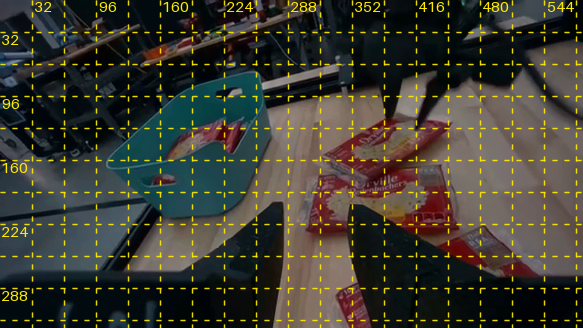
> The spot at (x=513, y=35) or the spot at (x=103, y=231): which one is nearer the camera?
The spot at (x=513, y=35) is in front.
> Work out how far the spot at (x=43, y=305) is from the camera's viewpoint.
It's roughly 0.1 ft from the lens.
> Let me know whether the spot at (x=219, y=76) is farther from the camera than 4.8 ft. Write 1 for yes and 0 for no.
1
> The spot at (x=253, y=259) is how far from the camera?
It's roughly 0.2 ft from the lens.
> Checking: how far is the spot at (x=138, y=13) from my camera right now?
Estimated at 11.4 ft.
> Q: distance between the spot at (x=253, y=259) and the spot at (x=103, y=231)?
About 8.0 ft, straight-line.
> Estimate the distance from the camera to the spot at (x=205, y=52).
Estimated at 9.6 ft.
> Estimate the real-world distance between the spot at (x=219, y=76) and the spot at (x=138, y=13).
The distance is about 5.2 ft.
